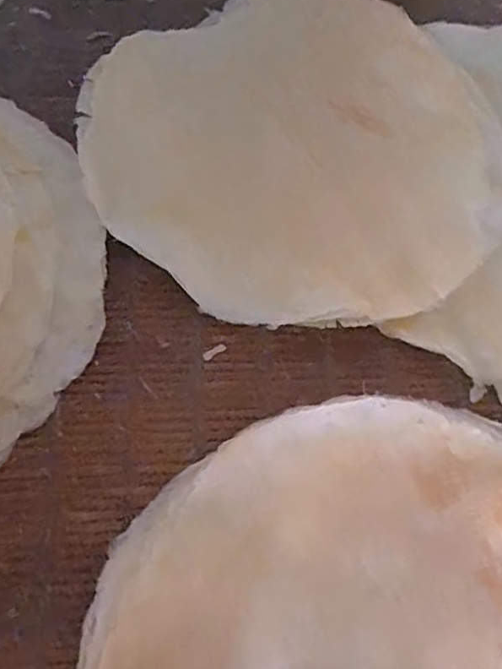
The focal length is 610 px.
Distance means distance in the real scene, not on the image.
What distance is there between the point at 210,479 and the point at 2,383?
16.1 centimetres

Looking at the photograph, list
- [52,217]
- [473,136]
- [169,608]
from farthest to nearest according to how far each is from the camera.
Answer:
[473,136] > [52,217] > [169,608]

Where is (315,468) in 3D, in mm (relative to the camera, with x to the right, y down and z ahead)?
(44, 91, 415)

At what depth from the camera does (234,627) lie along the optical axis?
377mm

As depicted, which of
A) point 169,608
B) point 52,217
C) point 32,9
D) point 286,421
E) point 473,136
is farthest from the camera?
point 32,9

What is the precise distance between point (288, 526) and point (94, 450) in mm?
142

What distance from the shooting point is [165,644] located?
14.47 inches

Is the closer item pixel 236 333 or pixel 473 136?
pixel 236 333

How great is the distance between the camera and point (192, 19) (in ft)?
1.96

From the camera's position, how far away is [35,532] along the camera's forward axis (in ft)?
1.32

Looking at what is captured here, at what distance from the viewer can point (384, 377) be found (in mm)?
465

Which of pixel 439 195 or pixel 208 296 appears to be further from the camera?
pixel 439 195

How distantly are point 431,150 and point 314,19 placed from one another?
166mm

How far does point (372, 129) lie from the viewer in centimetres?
52.5

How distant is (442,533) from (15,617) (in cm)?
27.7

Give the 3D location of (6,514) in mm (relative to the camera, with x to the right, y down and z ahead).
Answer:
(-160, 117, 403)

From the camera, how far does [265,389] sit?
45.3 cm

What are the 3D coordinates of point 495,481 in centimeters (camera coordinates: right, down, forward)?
(16.8, 10.0, 41.9)

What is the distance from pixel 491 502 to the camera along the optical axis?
16.37 inches

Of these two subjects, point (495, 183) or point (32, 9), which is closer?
point (495, 183)

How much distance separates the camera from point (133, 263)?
471mm

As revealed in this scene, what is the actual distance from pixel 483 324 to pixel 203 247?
0.23m

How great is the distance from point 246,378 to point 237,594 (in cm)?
14.7
